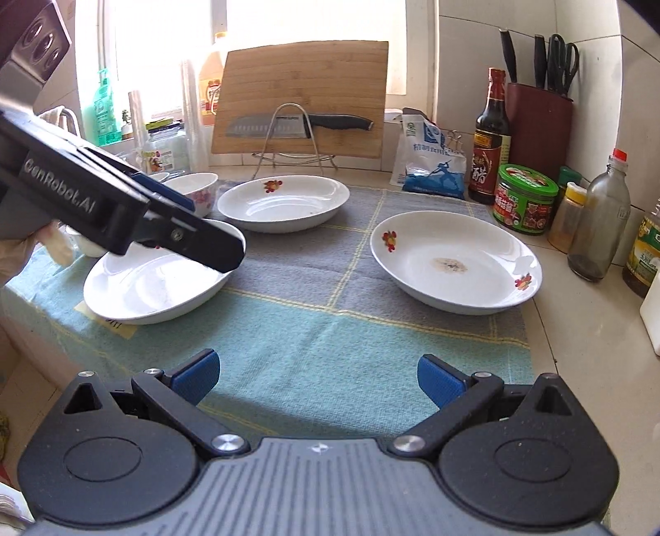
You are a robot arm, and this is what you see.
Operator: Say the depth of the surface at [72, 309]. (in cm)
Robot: 26.4 centimeters
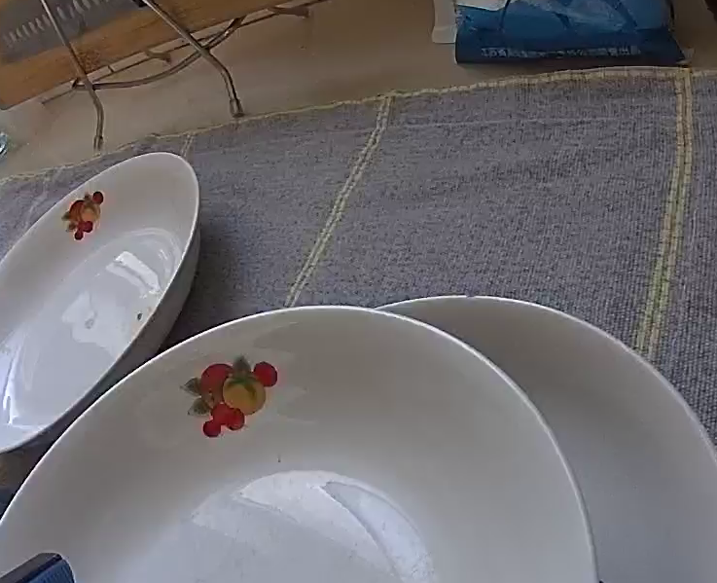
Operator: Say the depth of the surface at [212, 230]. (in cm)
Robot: 36.0 centimeters
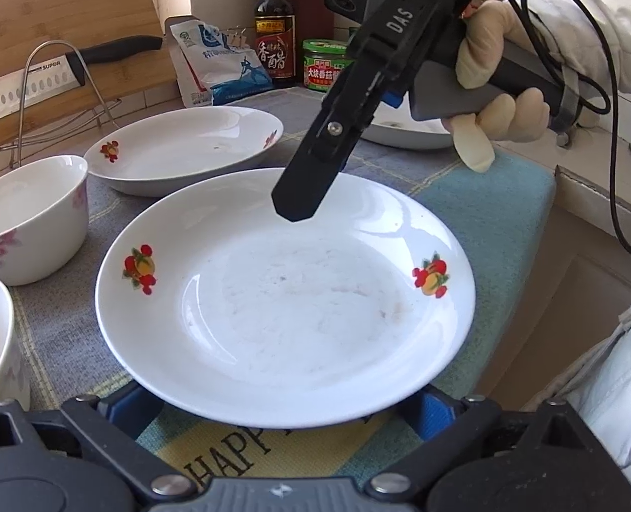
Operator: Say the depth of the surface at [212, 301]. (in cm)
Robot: 18.3 centimeters
